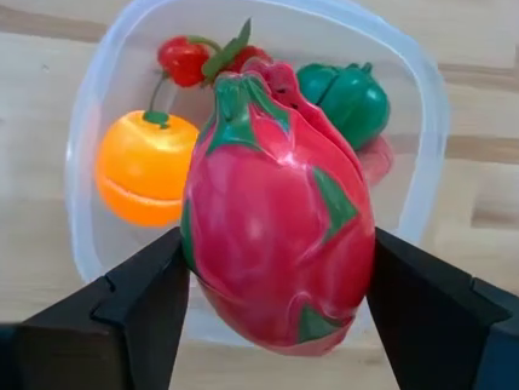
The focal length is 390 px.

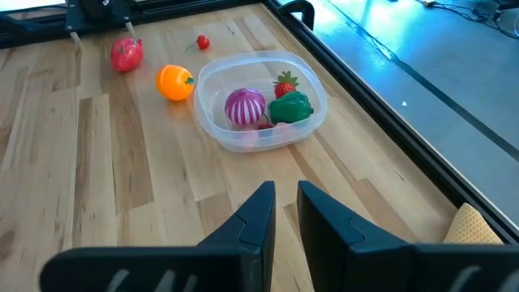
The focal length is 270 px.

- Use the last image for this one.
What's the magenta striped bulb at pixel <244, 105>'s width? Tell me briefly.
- 5.3 cm or so.
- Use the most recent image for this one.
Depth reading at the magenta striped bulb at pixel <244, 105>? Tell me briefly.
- Roughly 34.9 cm from the viewpoint.
